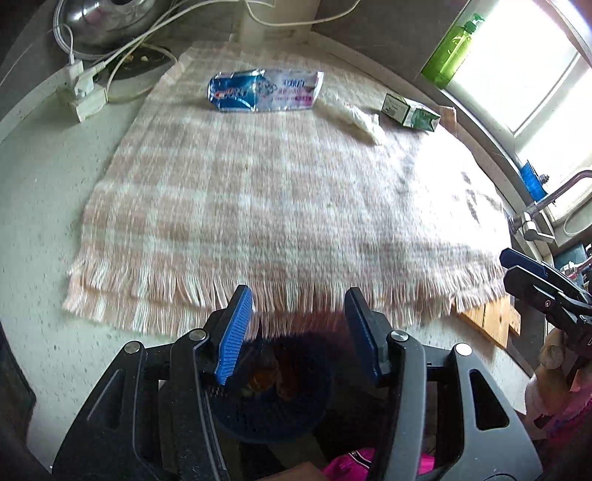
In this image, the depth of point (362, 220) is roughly 9 inches.
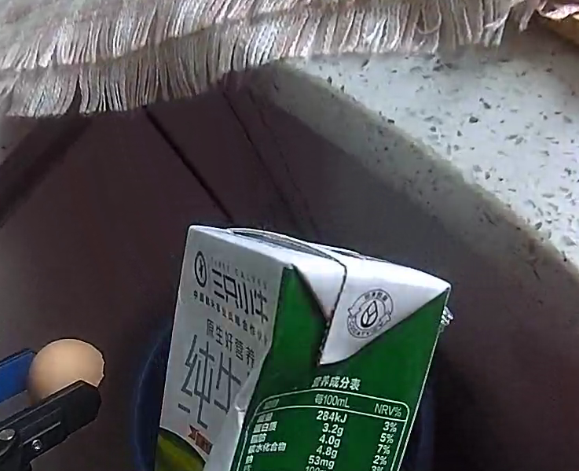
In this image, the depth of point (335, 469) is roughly 4 inches.
